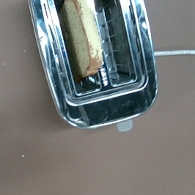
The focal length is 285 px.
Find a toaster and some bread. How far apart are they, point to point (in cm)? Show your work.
Toaster: pixel (142, 44), depth ≈ 39.5 cm
Bread: pixel (83, 44), depth ≈ 37.2 cm
Offset across the image ≈ 8.5 cm
Depth offset = 39.5 − 37.2 = 2.3 cm
Straight-line distance = √(offset across the image² + depth offset²) = √(8.5² + 2.3²) = 8.8 cm
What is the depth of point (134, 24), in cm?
39.0
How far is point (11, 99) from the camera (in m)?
0.586
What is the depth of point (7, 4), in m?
0.556
